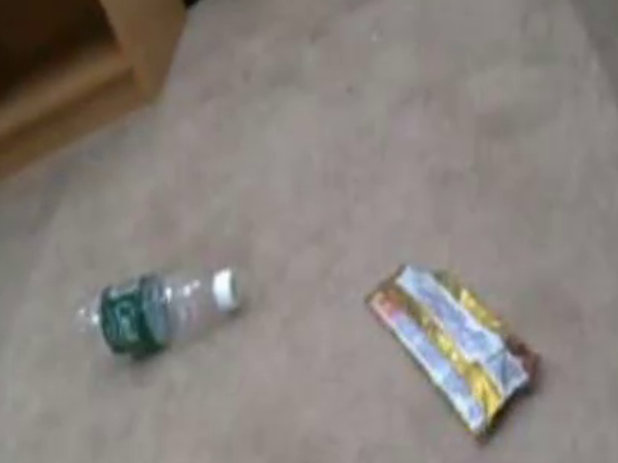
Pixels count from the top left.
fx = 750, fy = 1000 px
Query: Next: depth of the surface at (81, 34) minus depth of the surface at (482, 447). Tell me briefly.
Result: Roughly 95.0 centimetres.
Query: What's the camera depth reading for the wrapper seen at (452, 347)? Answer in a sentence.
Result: That's 61.8 centimetres.
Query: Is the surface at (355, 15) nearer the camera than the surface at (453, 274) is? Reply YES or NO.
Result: NO
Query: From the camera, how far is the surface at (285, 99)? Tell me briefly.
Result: Close to 109.7 centimetres.
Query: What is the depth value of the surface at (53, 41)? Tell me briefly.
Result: About 155.5 centimetres.
